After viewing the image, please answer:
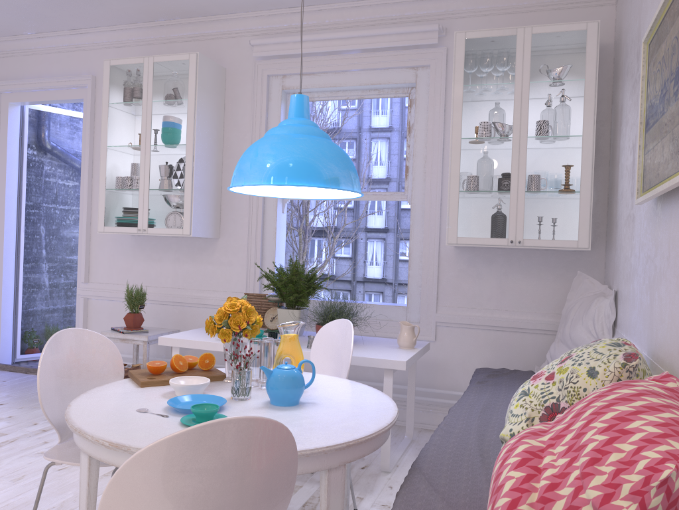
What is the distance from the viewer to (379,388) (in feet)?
13.6

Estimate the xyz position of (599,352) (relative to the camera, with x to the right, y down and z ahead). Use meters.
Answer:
(0.84, 0.31, 1.89)

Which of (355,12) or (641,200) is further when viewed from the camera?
(355,12)

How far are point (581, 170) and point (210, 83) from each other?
265 cm

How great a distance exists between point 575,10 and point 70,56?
4004 millimetres

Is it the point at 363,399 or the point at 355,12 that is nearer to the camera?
the point at 363,399

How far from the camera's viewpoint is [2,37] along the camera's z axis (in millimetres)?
5149

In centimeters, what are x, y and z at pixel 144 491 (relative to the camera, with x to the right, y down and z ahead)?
(-36, 44, 110)

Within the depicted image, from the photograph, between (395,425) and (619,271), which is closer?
(619,271)

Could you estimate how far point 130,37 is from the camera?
4805 millimetres

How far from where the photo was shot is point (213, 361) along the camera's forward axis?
247 cm

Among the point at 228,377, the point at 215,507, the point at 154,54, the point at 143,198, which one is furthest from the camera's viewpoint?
the point at 154,54

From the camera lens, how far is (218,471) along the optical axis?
1.15 m

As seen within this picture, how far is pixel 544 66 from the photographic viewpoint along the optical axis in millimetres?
3434

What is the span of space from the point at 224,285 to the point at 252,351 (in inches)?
90.3

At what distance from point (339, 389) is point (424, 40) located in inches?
103

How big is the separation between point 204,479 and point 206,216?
11.1ft

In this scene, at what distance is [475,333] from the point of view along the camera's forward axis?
155 inches

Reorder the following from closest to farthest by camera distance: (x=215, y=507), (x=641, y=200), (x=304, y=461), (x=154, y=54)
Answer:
(x=215, y=507)
(x=304, y=461)
(x=641, y=200)
(x=154, y=54)

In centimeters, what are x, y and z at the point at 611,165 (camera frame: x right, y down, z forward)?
(166, -54, 359)

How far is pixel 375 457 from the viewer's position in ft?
11.1

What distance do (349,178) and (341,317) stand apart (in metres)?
1.27

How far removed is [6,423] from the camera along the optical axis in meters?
3.74
